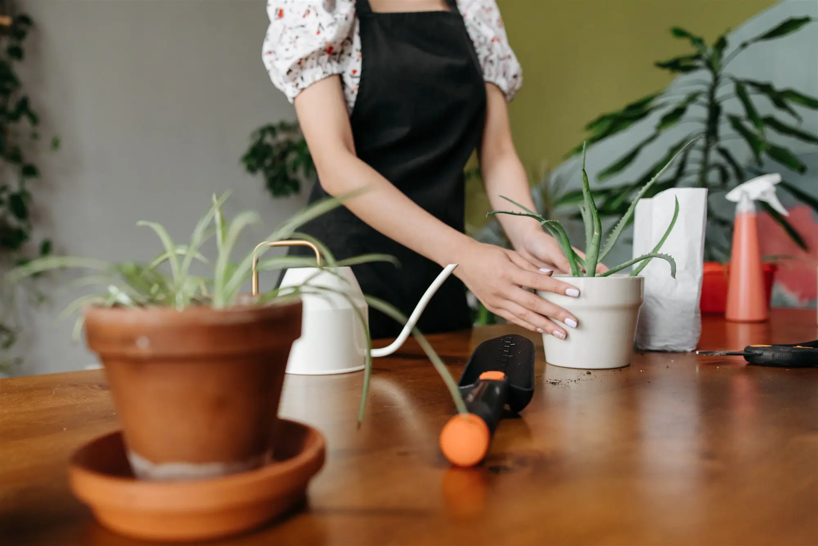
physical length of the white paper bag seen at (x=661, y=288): 225 mm
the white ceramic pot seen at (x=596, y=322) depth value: 1102 mm
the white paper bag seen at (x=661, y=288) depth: 1244 mm
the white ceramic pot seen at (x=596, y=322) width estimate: 134 mm
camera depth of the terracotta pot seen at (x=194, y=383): 623 mm
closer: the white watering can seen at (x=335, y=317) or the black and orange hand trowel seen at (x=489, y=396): the black and orange hand trowel
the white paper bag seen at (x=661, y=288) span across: 77 mm
